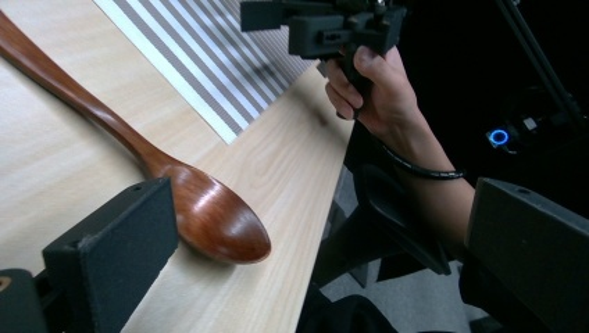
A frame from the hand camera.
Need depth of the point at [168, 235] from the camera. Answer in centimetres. 7.9 cm.
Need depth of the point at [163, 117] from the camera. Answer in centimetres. 17.6 cm.
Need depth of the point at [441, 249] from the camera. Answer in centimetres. 44.1 cm.
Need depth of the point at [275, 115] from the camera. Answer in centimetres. 27.6 cm.
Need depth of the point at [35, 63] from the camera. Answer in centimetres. 13.0 cm.
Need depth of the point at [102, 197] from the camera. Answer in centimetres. 12.9 cm.
